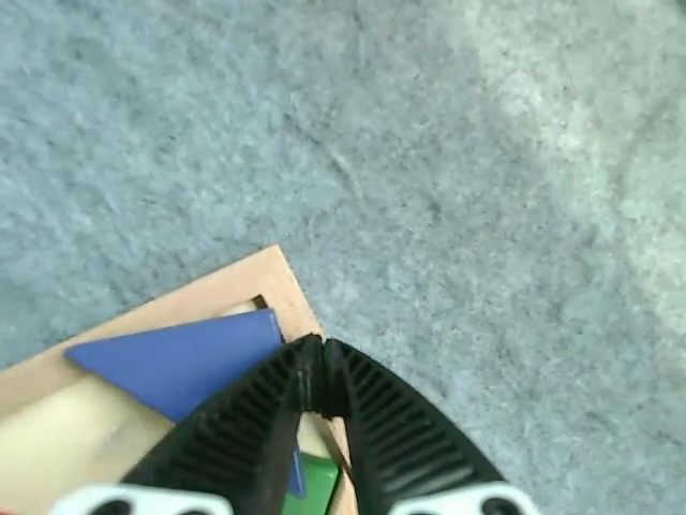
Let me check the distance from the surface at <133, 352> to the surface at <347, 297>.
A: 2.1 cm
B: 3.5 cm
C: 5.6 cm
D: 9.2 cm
C
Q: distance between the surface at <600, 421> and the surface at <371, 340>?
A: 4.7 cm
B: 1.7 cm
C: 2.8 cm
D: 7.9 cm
D
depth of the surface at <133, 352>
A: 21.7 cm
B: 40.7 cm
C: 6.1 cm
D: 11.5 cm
D
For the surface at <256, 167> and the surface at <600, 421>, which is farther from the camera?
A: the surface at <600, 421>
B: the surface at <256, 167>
A
